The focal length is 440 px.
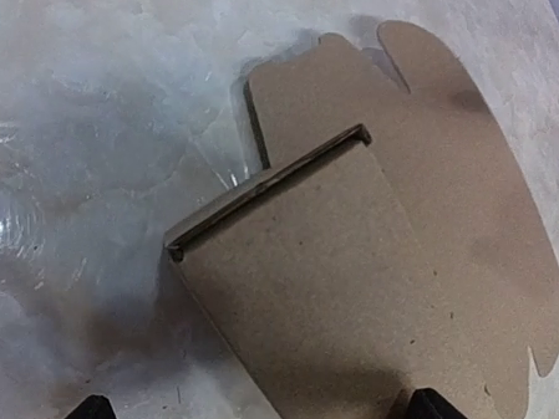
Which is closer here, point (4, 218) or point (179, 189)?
point (4, 218)

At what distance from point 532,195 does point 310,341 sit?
28.9 centimetres

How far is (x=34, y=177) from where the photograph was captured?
0.149 meters

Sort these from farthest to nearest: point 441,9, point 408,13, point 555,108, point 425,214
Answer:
point 555,108, point 441,9, point 408,13, point 425,214

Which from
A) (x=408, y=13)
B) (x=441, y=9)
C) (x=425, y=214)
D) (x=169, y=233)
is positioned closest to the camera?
(x=169, y=233)

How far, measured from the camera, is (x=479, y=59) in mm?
310

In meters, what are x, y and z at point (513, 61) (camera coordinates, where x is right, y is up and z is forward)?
(0.211, 0.131, 0.342)

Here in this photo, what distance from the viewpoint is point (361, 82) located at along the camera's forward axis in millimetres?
236

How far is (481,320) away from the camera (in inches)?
9.46

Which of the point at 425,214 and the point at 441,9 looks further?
the point at 441,9

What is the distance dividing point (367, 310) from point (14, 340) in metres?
0.123

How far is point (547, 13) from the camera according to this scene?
42.5cm

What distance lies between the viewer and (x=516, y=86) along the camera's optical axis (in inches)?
13.12

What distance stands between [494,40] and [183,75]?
28.5 cm

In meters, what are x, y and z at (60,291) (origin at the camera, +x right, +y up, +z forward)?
(-0.081, -0.031, 0.147)

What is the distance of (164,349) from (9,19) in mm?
154

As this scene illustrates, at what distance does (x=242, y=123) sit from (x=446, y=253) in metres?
0.133

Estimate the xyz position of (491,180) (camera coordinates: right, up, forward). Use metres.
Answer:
(0.144, 0.019, 0.276)

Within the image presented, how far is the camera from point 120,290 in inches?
6.23

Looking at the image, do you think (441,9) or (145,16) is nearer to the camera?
(145,16)

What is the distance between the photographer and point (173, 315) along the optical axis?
0.167 metres

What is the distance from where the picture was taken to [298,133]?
207 millimetres

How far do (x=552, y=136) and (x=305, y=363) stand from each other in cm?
36.9
